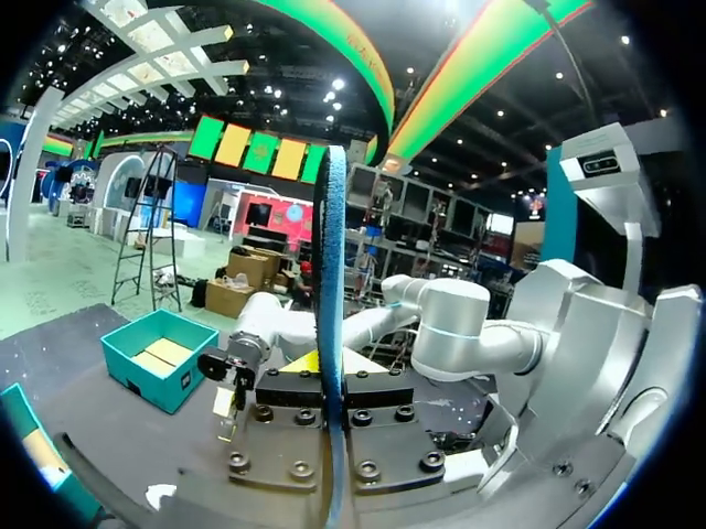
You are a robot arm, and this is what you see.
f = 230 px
**Question:** Depth estimate for the surface at (373,269), please. Report lengths in feet. Leave out the unit.
**Answer:** 8

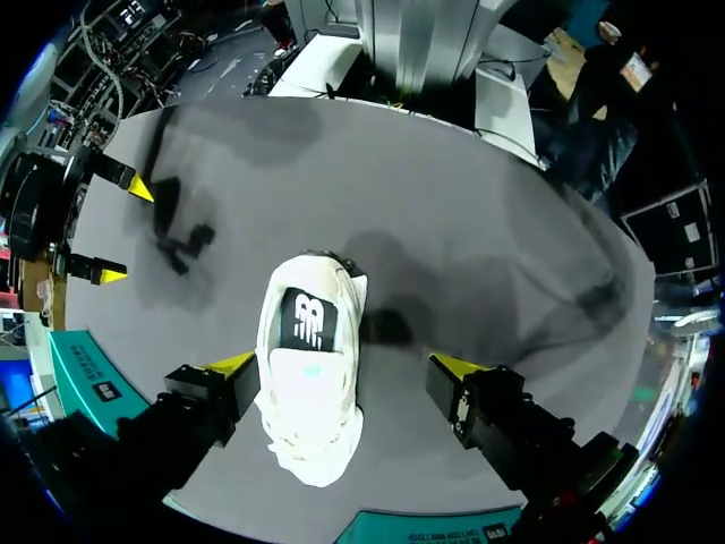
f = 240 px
**Question:** Depth estimate for the surface at (280,122), please. Report lengths in feet. Leave out the unit.
**Answer:** 1

